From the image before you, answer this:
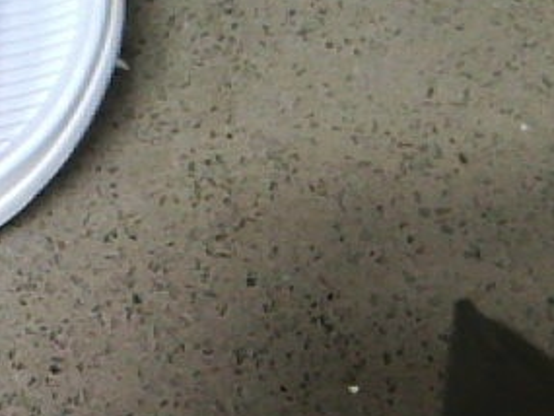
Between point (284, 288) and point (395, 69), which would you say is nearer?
point (284, 288)

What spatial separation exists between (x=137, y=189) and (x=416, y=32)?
0.305 feet

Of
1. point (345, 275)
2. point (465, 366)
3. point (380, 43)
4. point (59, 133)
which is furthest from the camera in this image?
point (380, 43)

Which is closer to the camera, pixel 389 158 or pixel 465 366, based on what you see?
pixel 465 366

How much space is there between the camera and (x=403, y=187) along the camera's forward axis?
26.7cm

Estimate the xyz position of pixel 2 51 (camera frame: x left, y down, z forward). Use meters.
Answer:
(0.072, -0.041, 0.244)

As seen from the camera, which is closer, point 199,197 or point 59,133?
point 59,133

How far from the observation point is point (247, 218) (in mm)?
261

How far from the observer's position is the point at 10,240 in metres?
0.254

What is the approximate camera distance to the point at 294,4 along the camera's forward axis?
0.922ft

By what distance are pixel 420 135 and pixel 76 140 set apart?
0.313ft

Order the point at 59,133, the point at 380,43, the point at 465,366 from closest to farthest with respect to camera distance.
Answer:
the point at 465,366, the point at 59,133, the point at 380,43

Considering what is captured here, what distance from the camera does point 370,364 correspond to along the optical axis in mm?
252

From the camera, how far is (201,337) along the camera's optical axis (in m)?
0.250

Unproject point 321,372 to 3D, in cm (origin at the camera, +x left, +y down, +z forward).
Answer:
(-1.1, 4.1, 25.0)

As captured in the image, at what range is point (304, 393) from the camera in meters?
0.248

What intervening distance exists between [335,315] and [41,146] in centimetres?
8.7

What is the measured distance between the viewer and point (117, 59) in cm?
24.7

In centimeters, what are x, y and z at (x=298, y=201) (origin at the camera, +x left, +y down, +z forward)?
(-0.6, -0.2, 26.3)

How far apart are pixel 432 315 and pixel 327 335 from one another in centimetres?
2.7

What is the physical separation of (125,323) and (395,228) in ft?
0.250

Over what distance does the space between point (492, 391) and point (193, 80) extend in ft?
0.595

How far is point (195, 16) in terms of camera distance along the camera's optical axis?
0.278 metres
